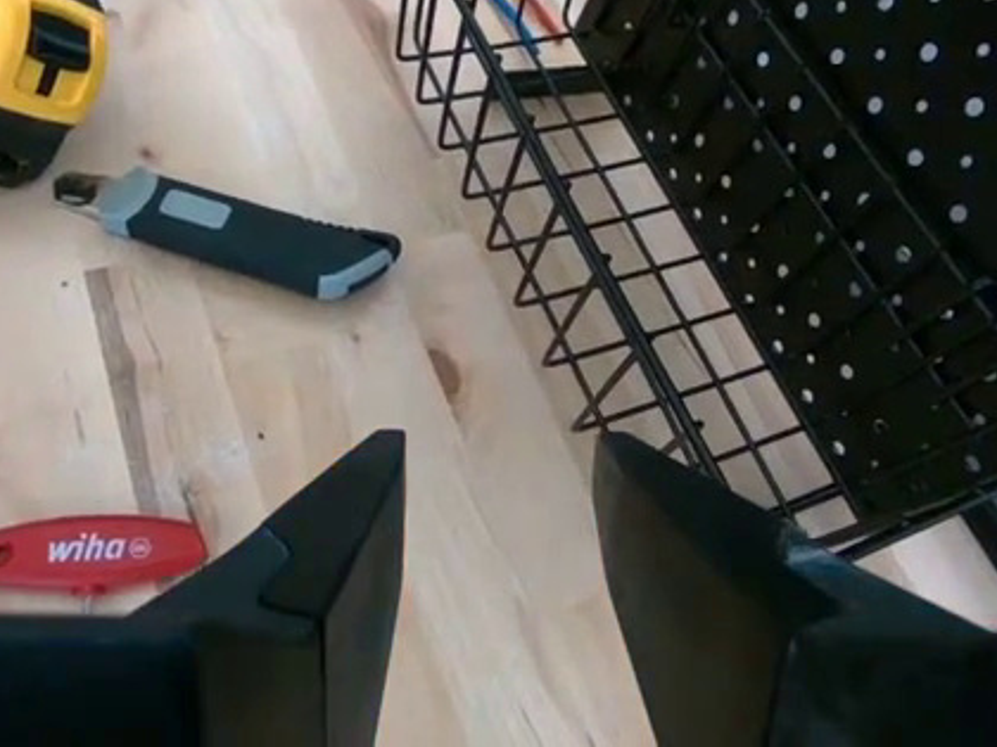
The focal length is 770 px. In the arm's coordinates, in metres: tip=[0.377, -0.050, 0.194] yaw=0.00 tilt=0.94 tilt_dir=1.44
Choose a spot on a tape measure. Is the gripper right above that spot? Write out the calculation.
Tape measure: pixel (3, 24)
Spot straight below the gripper: (361, 670)
Error right in the image ≈ -0.154 m
Error up in the image ≈ 0.202 m
Image right, in the arm's axes = (cos(yaw), sin(yaw)) = (cos(0.00), sin(0.00)) = (1.000, 0.000)
Image up, in the arm's axes = (-sin(yaw), cos(yaw)) = (0.000, 1.000)
Move = error right × image right + error up × image up = -0.154 × (1.000, 0.000) + 0.202 × (0.000, 1.000) = (-0.154, 0.202) m
Goal = tip + move = (0.377, -0.050) + (-0.154, 0.202) = (0.223, 0.152) m
Length of the move = √((-0.154)² + 0.202²) = 0.254 m
Lined up (within 0.02 m)? 0.254 ≥ 0.02, so no
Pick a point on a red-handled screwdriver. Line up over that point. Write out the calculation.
Red-handled screwdriver: pixel (81, 556)
Spot straight below the gripper: (361, 670)
Error right in the image ≈ -0.098 m
Error up in the image ≈ 0.029 m
Image right, in the arm's axes = (cos(yaw), sin(yaw)) = (cos(0.00), sin(0.00)) = (1.000, 0.000)
Image up, in the arm's axes = (-sin(yaw), cos(yaw)) = (0.000, 1.000)
Move = error right × image right + error up × image up = -0.098 × (1.000, 0.000) + 0.029 × (0.000, 1.000) = (-0.098, 0.029) m
Goal = tip + move = (0.377, -0.050) + (-0.098, 0.029) = (0.279, -0.021) m
Length of the move = √((-0.098)² + 0.029²) = 0.102 m
Lined up before moving (within 0.02 m)? 0.102 ≥ 0.02, so no
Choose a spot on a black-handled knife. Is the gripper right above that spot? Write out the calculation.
Black-handled knife: pixel (297, 252)
Spot straight below the gripper: (361, 670)
Error right in the image ≈ -0.039 m
Error up in the image ≈ 0.159 m
Image right, in the arm's axes = (cos(yaw), sin(yaw)) = (cos(0.00), sin(0.00)) = (1.000, 0.000)
Image up, in the arm's axes = (-sin(yaw), cos(yaw)) = (0.000, 1.000)
Move = error right × image right + error up × image up = -0.039 × (1.000, 0.000) + 0.159 × (0.000, 1.000) = (-0.039, 0.159) m
Goal = tip + move = (0.377, -0.050) + (-0.039, 0.159) = (0.338, 0.109) m
Length of the move = √((-0.039)² + 0.159²) = 0.164 m
Lined up (within 0.02 m)? 0.164 ≥ 0.02, so no
